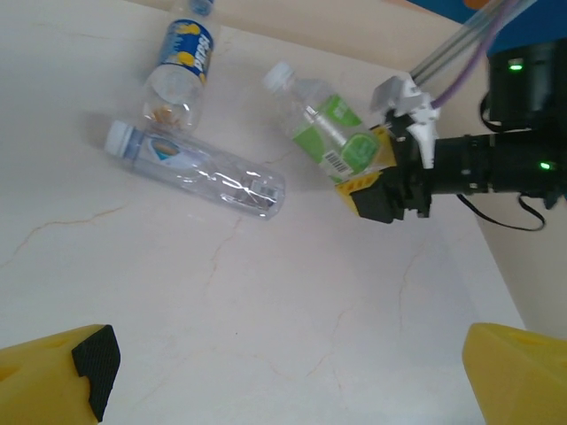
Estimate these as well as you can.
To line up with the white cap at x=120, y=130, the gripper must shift left.
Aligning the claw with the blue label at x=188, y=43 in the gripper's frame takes 11 centimetres left and 7 centimetres up.
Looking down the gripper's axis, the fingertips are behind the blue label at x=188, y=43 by 35 centimetres.
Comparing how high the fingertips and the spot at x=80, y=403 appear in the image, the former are higher.
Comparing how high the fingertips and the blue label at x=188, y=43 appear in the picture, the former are lower.
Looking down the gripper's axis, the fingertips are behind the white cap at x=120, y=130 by 25 centimetres.
